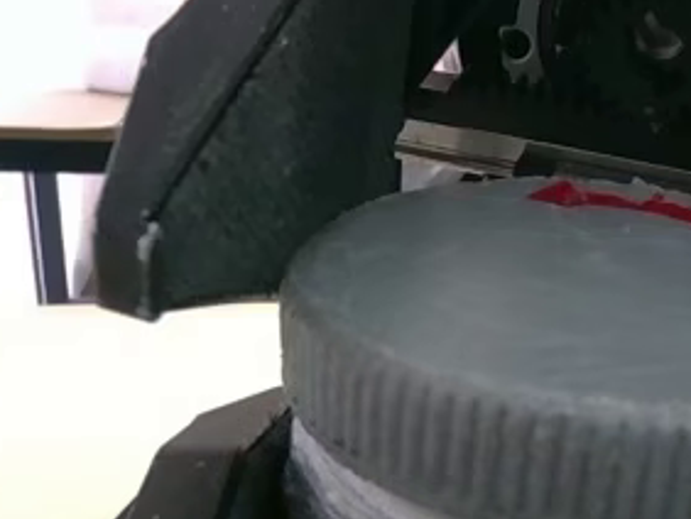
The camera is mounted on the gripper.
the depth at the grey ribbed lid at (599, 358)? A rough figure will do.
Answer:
Around 6 cm.
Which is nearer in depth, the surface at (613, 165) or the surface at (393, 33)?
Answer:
The surface at (393, 33).
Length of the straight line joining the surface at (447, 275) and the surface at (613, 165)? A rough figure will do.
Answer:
Around 6 cm.
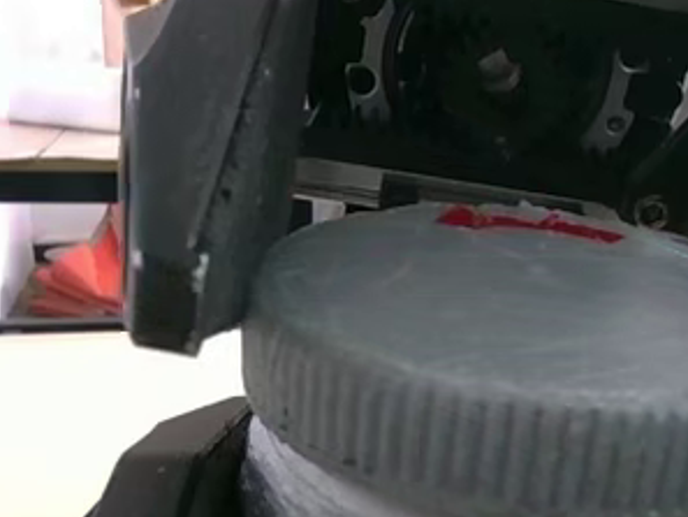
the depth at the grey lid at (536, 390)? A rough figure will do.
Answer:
Around 6 cm.
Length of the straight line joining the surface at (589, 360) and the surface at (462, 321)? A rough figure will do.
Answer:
Around 1 cm.
